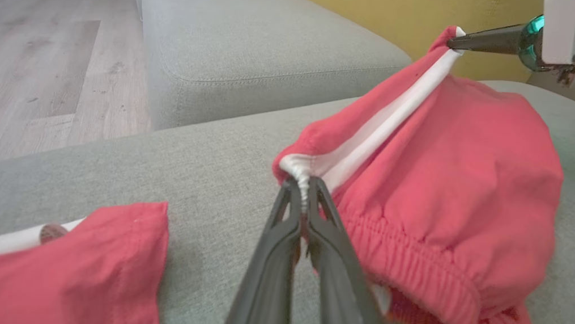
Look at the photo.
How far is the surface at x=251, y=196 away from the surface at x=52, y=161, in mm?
I'd say 159 millimetres.
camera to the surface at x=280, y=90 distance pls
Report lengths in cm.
The surface at x=280, y=90 sits about 49.1 centimetres away.
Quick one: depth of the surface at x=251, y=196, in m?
The camera is 0.189 metres from the surface at x=251, y=196.
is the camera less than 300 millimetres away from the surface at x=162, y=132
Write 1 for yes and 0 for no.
1
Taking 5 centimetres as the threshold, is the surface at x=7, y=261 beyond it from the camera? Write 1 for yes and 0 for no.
1
